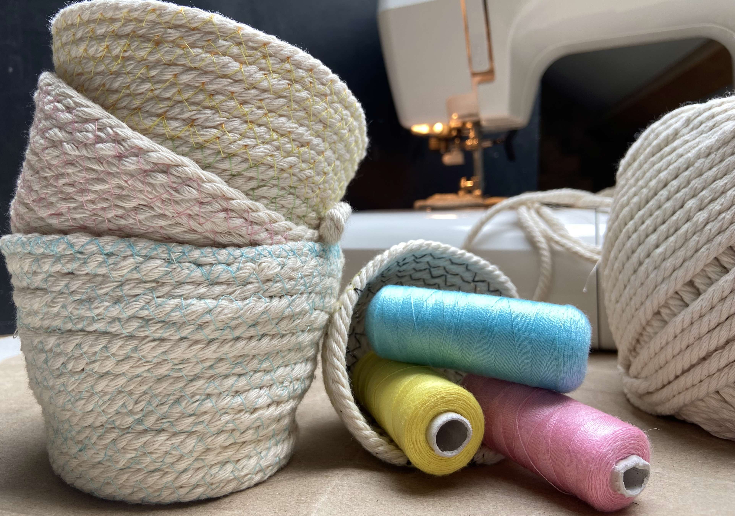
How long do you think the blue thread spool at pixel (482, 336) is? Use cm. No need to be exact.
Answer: 7
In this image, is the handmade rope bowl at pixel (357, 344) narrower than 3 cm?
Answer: no
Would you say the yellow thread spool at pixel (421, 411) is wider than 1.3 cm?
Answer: yes
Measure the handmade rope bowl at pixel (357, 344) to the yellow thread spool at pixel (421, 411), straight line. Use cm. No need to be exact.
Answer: 6
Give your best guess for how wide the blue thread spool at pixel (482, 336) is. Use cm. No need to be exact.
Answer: 2
